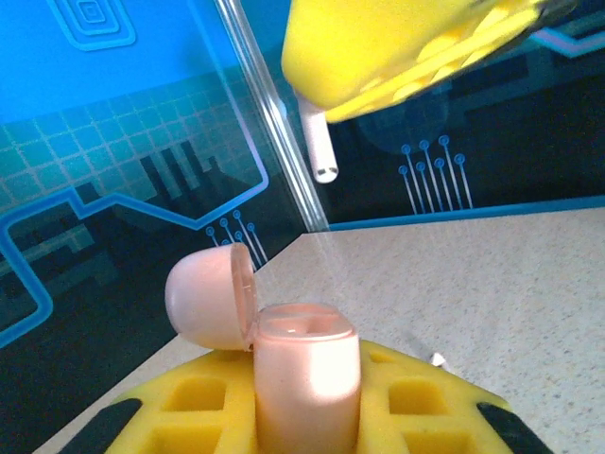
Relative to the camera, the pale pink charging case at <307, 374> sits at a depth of 0.060m.
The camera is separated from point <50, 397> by 0.502m.
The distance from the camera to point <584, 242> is 0.441m.
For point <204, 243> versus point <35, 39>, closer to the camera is point <35, 39>.
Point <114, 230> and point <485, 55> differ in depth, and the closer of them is point <485, 55>.
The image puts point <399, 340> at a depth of 0.408m.
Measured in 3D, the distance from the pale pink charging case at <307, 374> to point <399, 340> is 0.379m.
